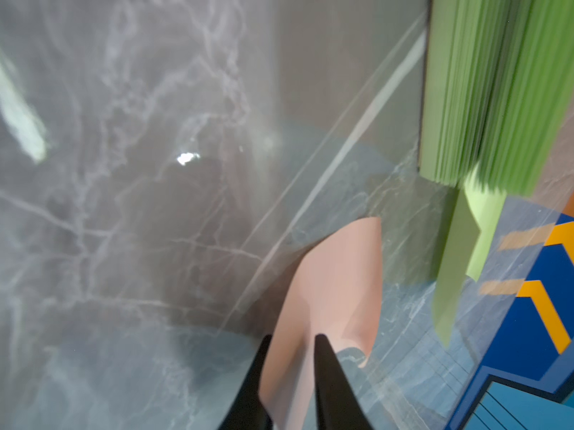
[INFO] point (414, 70) camera range: 3.1in.
[INFO] point-to-point distance point (414, 70)–point (457, 80): 0.6in.
[INFO] camera distance point (476, 378) minus point (457, 80): 13.6in.
[INFO] Euclidean point (539, 159)–point (476, 378): 20.6in.
[INFO] range to point (539, 159): 2.7in.
[INFO] camera range to point (387, 149): 3.4in.
